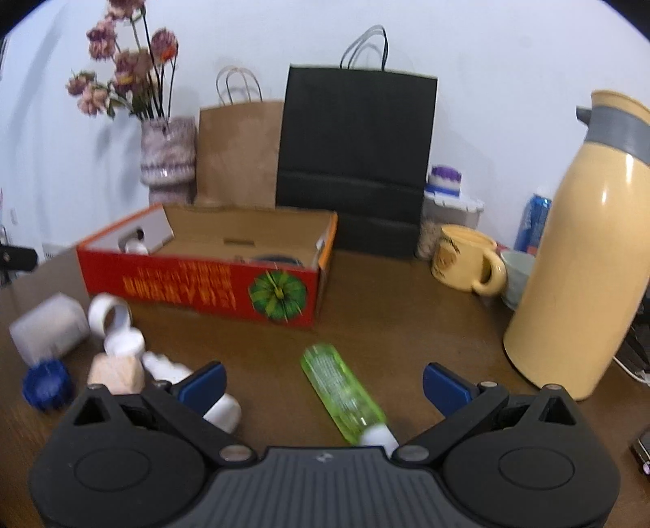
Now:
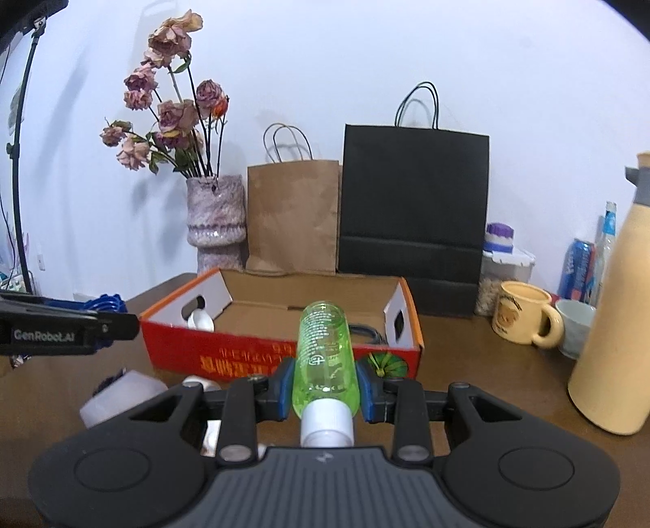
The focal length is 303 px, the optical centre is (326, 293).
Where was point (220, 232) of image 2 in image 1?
[168, 171]
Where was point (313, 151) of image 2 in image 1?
[263, 94]
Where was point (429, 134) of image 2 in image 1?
[373, 76]
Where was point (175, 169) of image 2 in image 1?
[131, 113]
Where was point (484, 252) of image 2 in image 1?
[426, 193]
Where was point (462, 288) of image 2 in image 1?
[400, 228]
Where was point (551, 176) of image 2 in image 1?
[511, 128]
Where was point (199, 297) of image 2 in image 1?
[139, 230]
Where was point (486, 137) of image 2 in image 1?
[434, 80]
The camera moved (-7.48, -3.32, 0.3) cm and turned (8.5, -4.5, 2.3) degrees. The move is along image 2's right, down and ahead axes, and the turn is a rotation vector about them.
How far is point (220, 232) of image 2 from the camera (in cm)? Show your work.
Same point in image 1: (168, 171)
Lens distortion: too large to triangulate
Estimated depth: about 58.3 cm
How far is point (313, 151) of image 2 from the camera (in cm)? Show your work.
Same point in image 1: (263, 94)
Lens distortion: too large to triangulate
Estimated depth: about 59.1 cm
